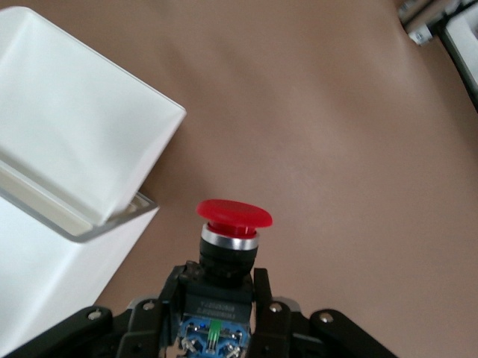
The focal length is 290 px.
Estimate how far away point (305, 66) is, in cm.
53.2
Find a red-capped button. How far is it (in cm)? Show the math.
Pixel: (236, 219)
Opposite edges: (197, 212), (270, 225)
Size in pixels = √((270 - 197)² + (225 - 212)²) = 74 px
Actual size ≈ 3.7 cm
Depth = focal length × actual size / size in pixels = 290 × 3.7 / 74 = 14.5 cm
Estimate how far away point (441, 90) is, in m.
0.53
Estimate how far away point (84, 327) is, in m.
0.10
